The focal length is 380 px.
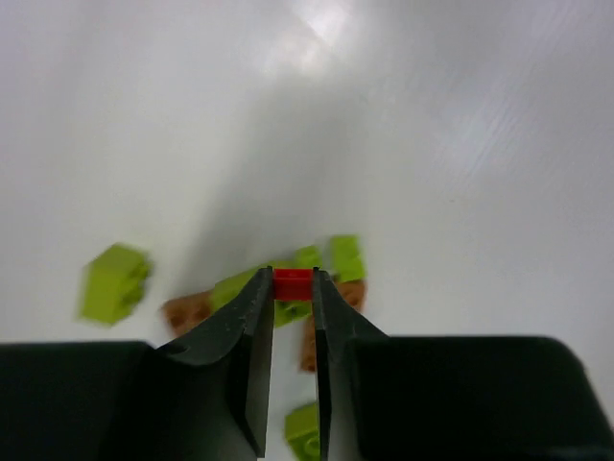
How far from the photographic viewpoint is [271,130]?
0.626ft

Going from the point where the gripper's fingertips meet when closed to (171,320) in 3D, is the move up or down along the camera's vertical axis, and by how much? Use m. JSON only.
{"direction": "down", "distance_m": 0.033}

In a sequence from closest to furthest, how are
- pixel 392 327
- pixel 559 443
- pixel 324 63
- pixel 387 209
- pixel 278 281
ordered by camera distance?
pixel 559 443, pixel 278 281, pixel 324 63, pixel 387 209, pixel 392 327

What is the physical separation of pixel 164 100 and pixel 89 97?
3.7 cm

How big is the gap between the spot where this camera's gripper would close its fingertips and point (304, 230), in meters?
0.063

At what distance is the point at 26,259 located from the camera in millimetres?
212

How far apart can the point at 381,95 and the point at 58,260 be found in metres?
0.200

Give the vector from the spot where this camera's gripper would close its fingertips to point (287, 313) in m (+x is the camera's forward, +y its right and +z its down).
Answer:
(0.054, -0.006, 0.026)

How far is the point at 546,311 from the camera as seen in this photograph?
0.755ft

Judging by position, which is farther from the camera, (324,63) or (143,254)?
(143,254)

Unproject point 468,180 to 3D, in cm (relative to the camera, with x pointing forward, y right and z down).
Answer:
(20.2, 8.5, -2.7)

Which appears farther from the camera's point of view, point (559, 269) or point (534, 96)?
point (559, 269)

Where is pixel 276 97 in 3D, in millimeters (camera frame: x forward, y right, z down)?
(186, -17, -66)

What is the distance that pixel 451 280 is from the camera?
8.72 inches

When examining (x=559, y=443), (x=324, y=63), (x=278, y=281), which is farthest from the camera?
(x=324, y=63)

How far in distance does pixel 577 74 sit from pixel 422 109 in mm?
78

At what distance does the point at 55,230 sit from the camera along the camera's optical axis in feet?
0.676

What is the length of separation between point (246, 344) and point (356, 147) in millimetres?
140

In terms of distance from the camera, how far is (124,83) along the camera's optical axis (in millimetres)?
182

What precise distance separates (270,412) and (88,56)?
232 mm

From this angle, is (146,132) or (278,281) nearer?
(278,281)

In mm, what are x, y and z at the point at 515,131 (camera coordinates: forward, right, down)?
(193, 106, -52)

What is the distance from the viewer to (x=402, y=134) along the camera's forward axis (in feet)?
0.633

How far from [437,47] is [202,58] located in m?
0.113

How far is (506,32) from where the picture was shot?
178 mm

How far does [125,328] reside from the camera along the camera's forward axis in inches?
8.97

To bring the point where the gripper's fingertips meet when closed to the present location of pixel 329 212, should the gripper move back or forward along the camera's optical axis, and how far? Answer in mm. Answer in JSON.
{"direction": "forward", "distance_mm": 57}
